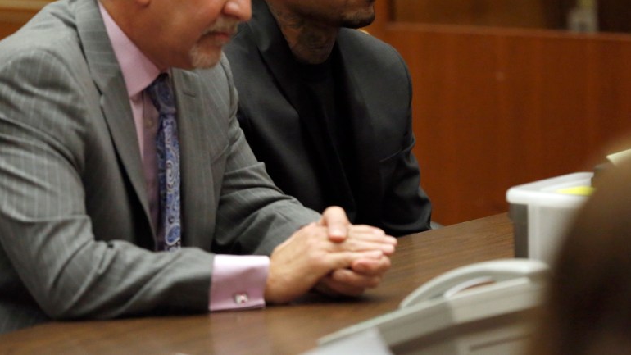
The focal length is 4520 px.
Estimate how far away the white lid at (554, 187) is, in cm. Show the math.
Edges: (506, 200), (590, 186)
Physical span ≈ 9.1 cm
Span in pixels = √((590 - 506)² + (200 - 186)²) = 85 px
Depth = focal length × physical span / span in pixels = 4520 × 9.1 / 85 = 483.9 cm
